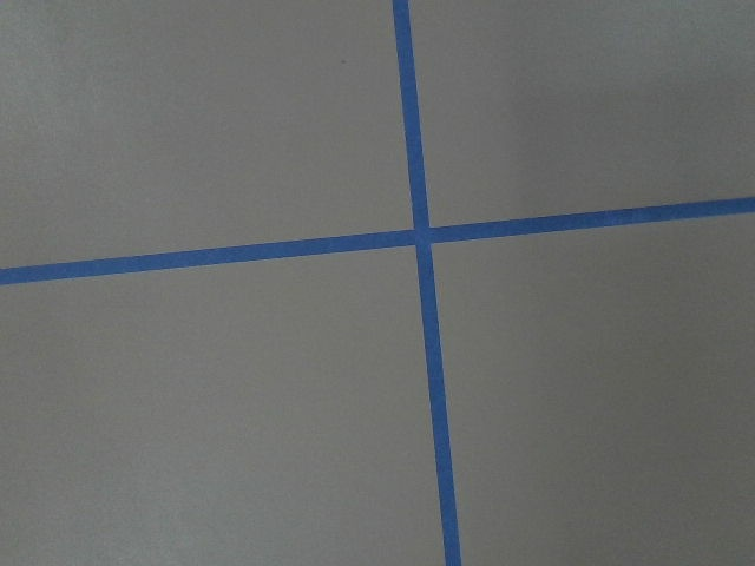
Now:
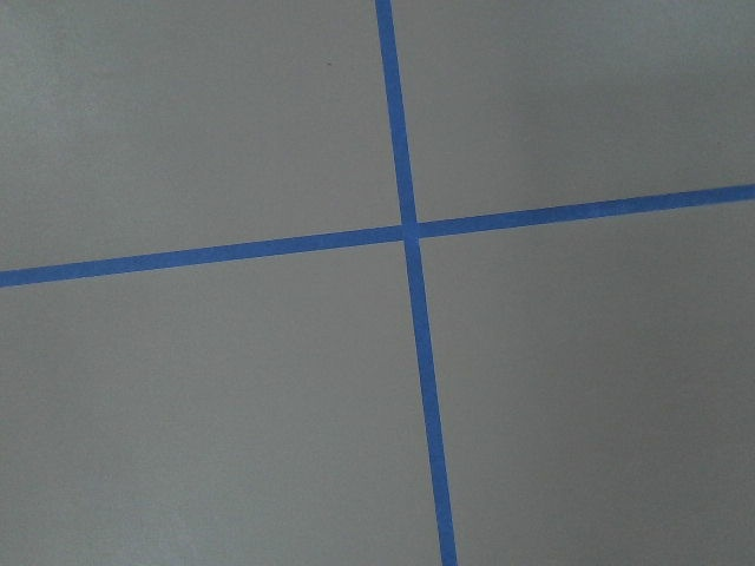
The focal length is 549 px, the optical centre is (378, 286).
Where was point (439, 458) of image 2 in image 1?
[446, 467]
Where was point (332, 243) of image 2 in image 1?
[342, 246]
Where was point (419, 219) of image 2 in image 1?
[431, 224]
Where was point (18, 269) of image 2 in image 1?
[17, 266]
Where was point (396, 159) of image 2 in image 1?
[410, 162]
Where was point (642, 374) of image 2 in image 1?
[653, 386]
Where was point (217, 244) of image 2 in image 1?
[224, 245]
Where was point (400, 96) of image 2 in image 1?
[415, 97]
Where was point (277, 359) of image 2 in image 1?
[284, 363]
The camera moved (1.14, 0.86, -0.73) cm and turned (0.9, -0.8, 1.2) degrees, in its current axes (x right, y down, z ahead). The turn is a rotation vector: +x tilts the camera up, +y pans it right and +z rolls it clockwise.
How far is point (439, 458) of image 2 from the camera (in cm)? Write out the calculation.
In image 1: (446, 467)
Lens distortion: small
Corrected for the turn = (446, 467) rotated by (-0.9, 0.8, -1.2) degrees = (458, 475)
Parallax in x = 458 - 439 = 19 px
Pixels from centre = 458 - 378 = 80 px
Depth = (focal length × move right - pixels from centre × move ahead) / parallax = (549 × 1.14 - 80 × (-0.73)) / 19 = (625.86 - (-58.4)) / 19 = 684.26 / 19 = 36.0 cm
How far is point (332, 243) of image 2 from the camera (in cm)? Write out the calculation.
In image 1: (342, 246)
Lens distortion: small
Corrected for the turn = (342, 246) rotated by (-0.9, 0.8, -1.2) degrees = (349, 255)
Parallax in x = 349 - 332 = 17 px
Pixels from centre = 349 - 378 = -29 px
Depth = (focal length × move right - pixels from centre × move ahead) / parallax = (549 × 1.14 - (-29) × (-0.73)) / 17 = (625.86 - 21.17) / 17 = 604.69 / 17 = 35.6 cm
